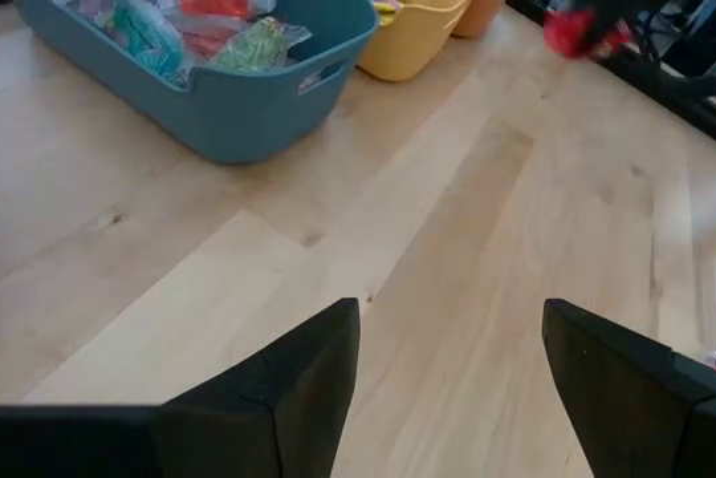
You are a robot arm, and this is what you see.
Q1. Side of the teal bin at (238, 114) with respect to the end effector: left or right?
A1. Hmm, left.

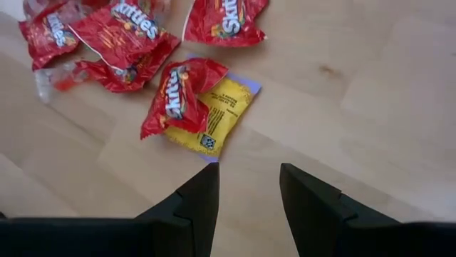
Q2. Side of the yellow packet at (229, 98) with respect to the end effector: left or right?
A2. Hmm, left.

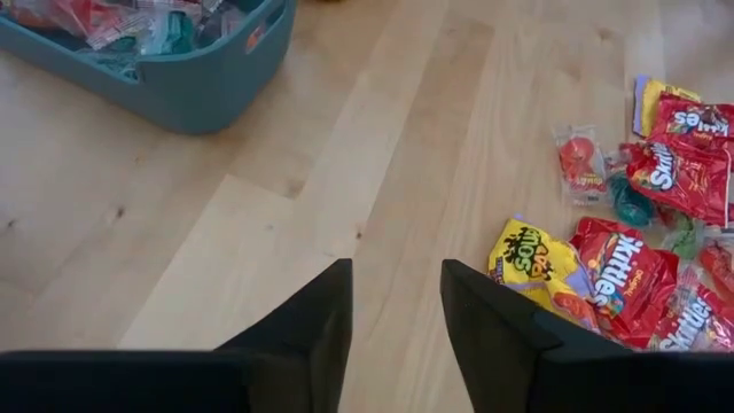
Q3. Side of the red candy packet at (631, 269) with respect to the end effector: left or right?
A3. Hmm, right.

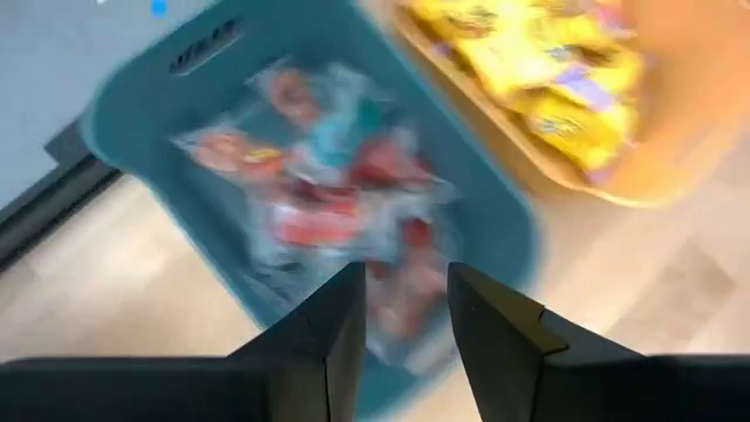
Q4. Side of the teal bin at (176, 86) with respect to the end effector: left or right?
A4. Hmm, left.

